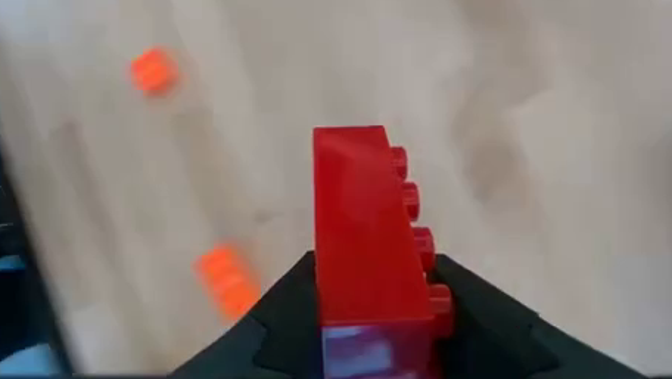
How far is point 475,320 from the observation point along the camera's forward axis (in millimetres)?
75

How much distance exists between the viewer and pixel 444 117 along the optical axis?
0.407m

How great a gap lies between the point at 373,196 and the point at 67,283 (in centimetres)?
48.3

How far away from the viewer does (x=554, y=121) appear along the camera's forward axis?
389 mm

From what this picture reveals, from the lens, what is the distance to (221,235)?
0.448 m

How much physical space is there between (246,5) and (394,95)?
162 millimetres

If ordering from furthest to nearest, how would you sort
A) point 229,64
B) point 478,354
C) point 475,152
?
point 229,64
point 475,152
point 478,354

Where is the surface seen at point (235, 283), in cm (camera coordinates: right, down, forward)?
(-9.0, 8.4, 42.4)

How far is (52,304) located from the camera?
1.592 feet

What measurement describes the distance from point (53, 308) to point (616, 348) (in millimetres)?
526

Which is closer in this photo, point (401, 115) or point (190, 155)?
point (401, 115)

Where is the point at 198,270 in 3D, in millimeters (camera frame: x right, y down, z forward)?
(-131, 77, 453)

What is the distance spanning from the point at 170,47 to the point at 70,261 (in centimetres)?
23.9

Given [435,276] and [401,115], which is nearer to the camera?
[435,276]

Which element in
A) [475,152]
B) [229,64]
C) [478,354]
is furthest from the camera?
[229,64]

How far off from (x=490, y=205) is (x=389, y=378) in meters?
0.339

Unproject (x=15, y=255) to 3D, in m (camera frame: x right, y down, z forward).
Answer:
(-0.333, 0.069, 0.487)

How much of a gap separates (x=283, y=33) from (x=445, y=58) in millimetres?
146

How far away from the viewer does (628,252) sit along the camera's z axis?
380 millimetres

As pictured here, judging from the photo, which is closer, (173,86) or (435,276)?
(435,276)

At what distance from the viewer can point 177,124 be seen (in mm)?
456

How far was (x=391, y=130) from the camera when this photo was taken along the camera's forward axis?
16.38 inches

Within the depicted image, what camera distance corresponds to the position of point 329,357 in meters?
0.080
